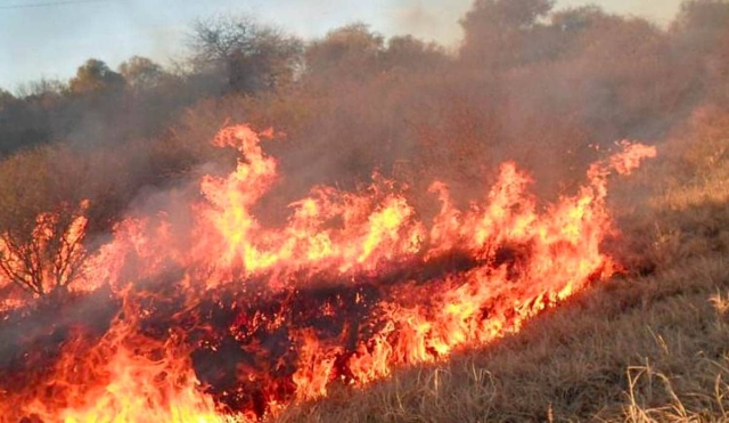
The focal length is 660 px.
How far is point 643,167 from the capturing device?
37.3 ft

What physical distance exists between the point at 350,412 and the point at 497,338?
1.40 meters

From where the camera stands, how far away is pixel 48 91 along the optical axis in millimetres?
29625

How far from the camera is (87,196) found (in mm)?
10484

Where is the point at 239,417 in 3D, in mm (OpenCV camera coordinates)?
(-846, 1399, 4508)

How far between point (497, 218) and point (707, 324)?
2670 mm

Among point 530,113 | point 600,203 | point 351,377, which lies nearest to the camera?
point 351,377

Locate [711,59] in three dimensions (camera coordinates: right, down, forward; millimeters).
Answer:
(8844, -3863, 16938)

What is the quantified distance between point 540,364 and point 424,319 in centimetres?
133

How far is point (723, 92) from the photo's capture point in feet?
48.4

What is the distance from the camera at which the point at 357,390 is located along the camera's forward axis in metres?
4.32

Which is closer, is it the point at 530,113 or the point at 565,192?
the point at 565,192

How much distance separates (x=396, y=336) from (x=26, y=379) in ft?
8.65

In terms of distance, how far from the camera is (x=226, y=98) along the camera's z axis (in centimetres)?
2078

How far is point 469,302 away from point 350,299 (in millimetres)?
984

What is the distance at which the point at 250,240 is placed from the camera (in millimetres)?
6750

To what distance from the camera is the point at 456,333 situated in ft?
17.2

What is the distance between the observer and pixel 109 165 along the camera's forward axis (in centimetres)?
1249

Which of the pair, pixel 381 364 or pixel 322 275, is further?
pixel 322 275

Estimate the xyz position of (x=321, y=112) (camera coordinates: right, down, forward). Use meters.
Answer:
(-1.03, -2.39, 16.00)

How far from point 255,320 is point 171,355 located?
2.30ft

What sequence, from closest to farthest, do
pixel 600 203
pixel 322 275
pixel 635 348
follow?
1. pixel 635 348
2. pixel 322 275
3. pixel 600 203

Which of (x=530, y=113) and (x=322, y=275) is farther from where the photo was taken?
(x=530, y=113)
